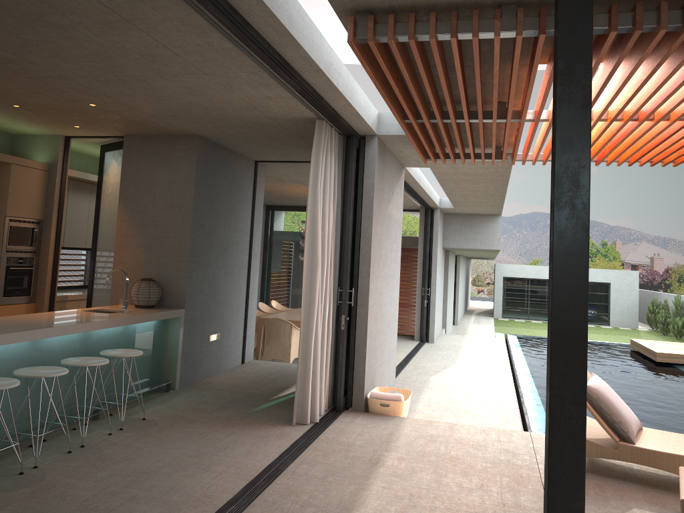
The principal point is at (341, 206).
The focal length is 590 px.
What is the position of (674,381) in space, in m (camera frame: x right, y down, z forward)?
(6.11, 3.20, 10.83)

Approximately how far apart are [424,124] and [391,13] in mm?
2658

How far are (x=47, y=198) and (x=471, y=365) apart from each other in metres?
7.99

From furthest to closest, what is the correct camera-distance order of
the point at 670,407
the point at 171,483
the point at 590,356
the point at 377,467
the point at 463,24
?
the point at 590,356 → the point at 670,407 → the point at 377,467 → the point at 171,483 → the point at 463,24

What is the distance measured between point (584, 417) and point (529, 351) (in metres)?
12.4

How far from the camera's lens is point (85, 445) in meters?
4.66

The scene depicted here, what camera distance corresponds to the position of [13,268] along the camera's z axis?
6.93m

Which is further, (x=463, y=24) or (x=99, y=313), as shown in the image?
(x=99, y=313)

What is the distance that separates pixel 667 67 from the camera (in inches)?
138

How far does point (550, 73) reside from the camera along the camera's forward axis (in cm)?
357

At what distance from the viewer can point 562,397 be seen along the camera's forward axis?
2.07m

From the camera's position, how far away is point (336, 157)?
6349 millimetres

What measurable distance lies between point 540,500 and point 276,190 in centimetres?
914

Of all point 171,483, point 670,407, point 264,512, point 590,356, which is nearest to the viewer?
point 264,512

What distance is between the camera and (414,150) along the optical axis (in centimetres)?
727

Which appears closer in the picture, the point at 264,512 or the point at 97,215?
the point at 264,512

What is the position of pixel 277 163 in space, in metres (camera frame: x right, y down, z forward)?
(-0.97, -0.65, 8.85)

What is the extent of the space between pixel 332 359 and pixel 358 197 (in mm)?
1755

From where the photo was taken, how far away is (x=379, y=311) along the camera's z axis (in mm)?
6926

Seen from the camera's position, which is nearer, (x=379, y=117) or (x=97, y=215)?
(x=379, y=117)

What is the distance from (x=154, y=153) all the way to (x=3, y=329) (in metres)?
3.07

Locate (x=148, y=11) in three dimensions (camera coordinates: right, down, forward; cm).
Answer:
(-113, -114, 344)

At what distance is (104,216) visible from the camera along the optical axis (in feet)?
25.5
